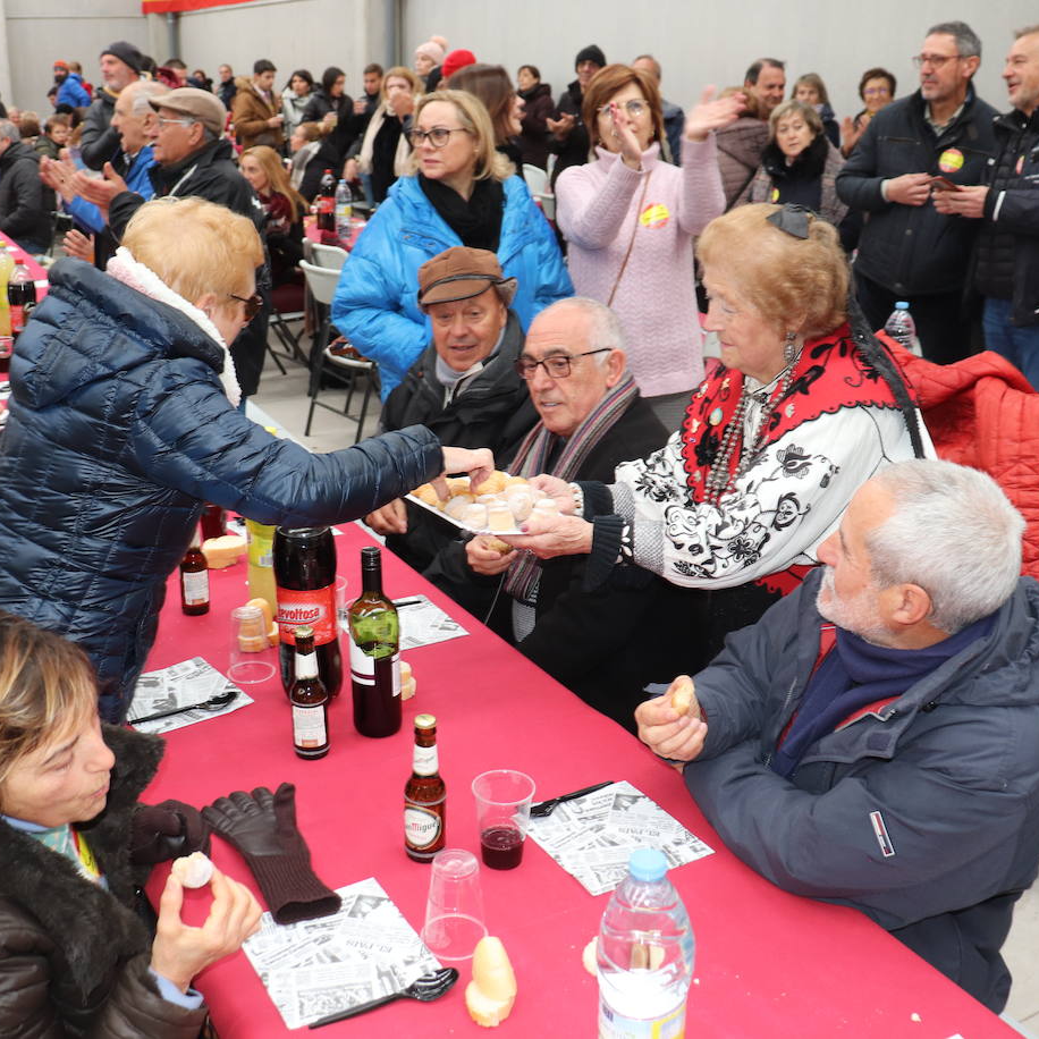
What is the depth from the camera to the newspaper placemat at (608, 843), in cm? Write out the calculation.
Edge pixels: (527, 826), (712, 854)
Physical size across the line of sight ≈ 30.4 cm
Apparent size = √((712 - 527)² + (854 - 826)²) = 187 px
Focal length ≈ 1130 px
Distance = focal length · physical size / apparent size = 1130 · 30.4 / 187 = 183.7 cm
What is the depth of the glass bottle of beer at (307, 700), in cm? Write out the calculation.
Edge pixels: (301, 624), (315, 759)
Physical size across the line of sight ≈ 24.3 cm
Apparent size = √((315 - 301)² + (759 - 624)²) = 136 px
Distance = focal length · physical size / apparent size = 1130 · 24.3 / 136 = 201.9 cm
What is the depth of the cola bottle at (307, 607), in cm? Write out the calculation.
Edge pixels: (320, 528), (330, 696)
Physical size across the line of sight ≈ 33.3 cm
Apparent size = √((330 - 320)² + (696 - 528)²) = 168 px
Distance = focal length · physical size / apparent size = 1130 · 33.3 / 168 = 224.0 cm
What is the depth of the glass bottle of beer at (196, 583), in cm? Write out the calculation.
Edge pixels: (193, 542), (197, 616)
Physical size across the line of sight ≈ 17.4 cm
Apparent size = √((197 - 193)² + (616 - 542)²) = 74 px
Distance = focal length · physical size / apparent size = 1130 · 17.4 / 74 = 265.7 cm
